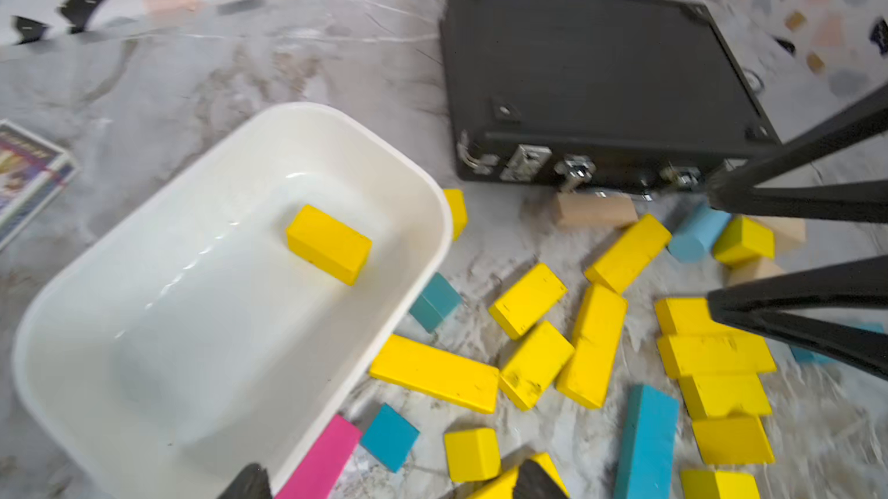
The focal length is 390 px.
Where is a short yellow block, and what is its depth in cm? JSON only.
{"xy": [646, 236], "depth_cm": 35.0}
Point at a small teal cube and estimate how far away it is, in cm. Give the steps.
Position in the image: (390, 435)
Opposite edges: (372, 423), (408, 453)
Span in the image = √((408 - 372)² + (453 - 423)²) = 47 px
Actual span ≈ 2.9 cm
Distance = focal length × actual span / span in the image = 390 × 2.9 / 47 = 24.1 cm
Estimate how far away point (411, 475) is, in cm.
26.0
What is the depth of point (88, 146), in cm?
31.2
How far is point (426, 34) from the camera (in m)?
0.43
